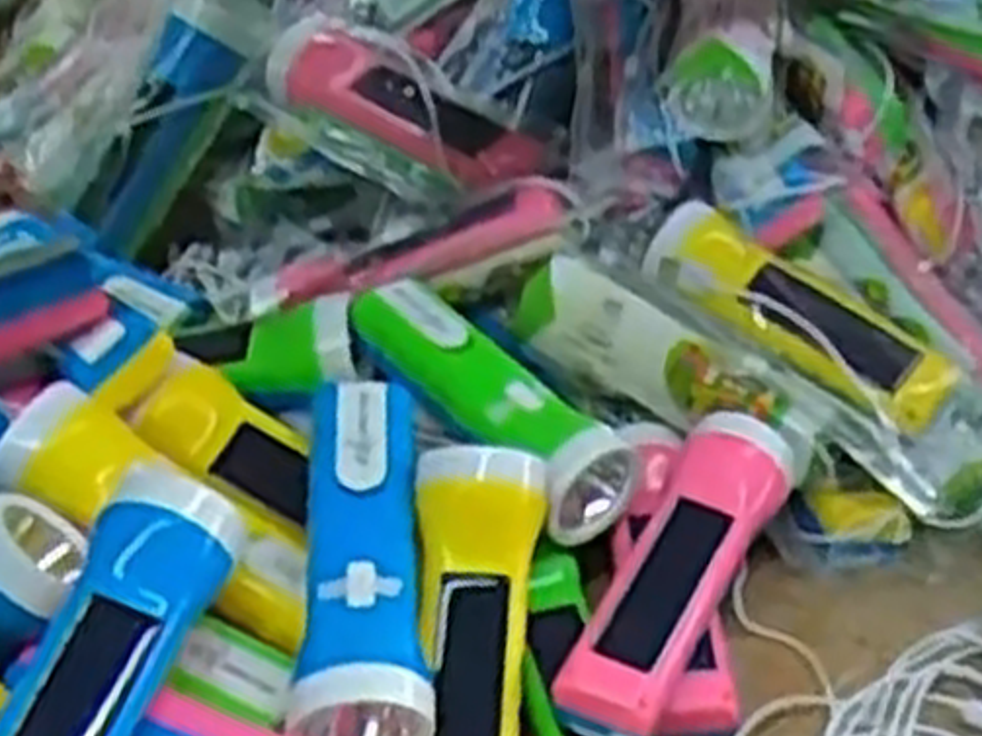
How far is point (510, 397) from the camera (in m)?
0.69
